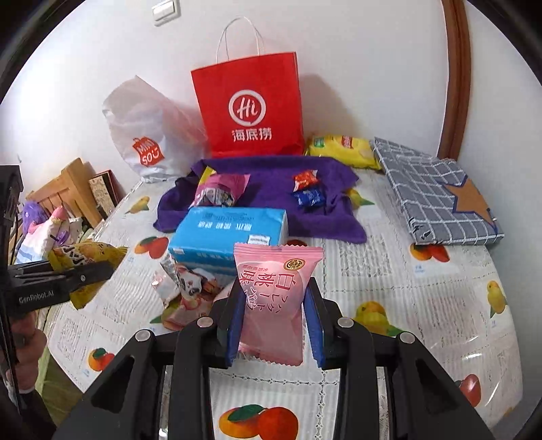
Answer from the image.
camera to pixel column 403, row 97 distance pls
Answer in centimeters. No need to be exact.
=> ~41 cm
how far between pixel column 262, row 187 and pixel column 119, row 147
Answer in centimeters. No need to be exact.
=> ~44 cm
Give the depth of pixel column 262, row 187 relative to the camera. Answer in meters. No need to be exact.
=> ~0.43 m
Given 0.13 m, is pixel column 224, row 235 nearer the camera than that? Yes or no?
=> no
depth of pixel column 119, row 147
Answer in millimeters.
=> ~437 mm
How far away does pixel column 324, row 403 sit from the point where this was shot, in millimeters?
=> ~155 mm
